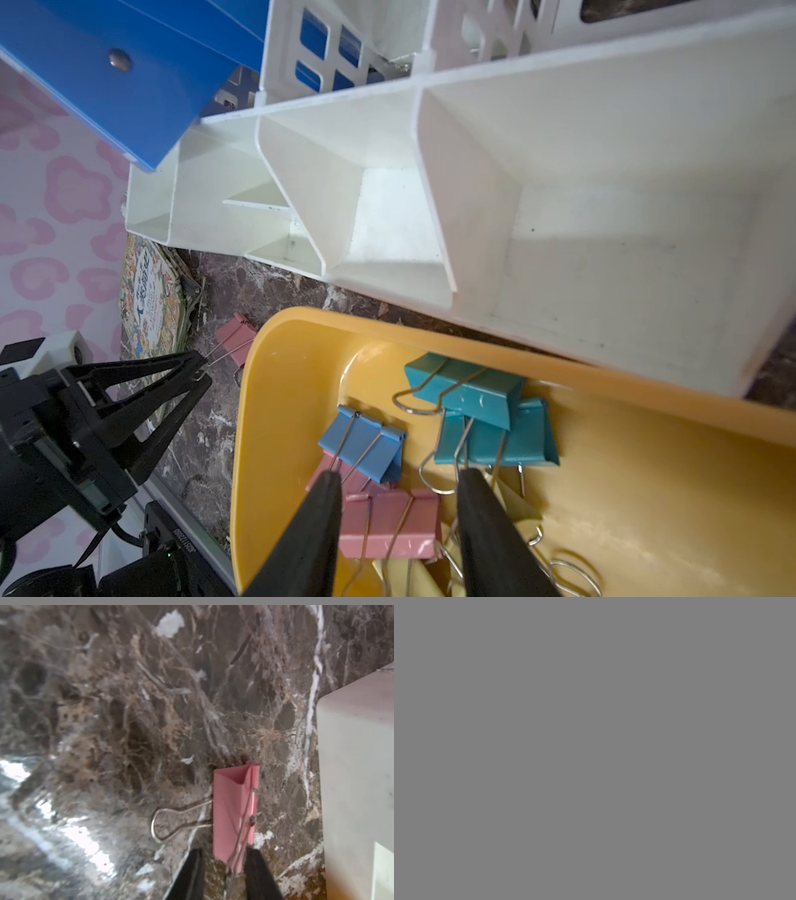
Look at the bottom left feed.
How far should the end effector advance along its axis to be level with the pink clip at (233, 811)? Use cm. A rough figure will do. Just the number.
2
